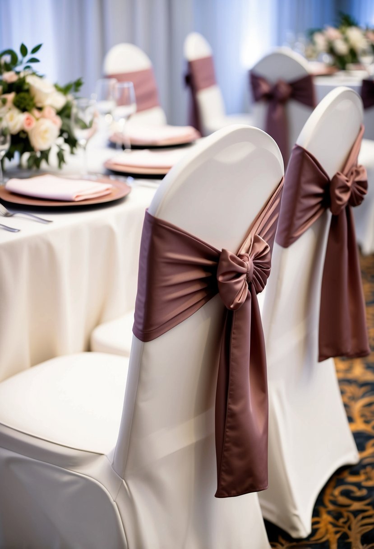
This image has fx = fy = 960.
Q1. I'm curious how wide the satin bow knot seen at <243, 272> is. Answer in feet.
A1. 0.3 feet

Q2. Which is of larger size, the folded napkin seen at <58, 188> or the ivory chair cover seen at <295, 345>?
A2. The ivory chair cover

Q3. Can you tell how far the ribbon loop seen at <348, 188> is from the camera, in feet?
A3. 6.2 feet

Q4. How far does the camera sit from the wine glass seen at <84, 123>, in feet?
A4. 7.0 feet

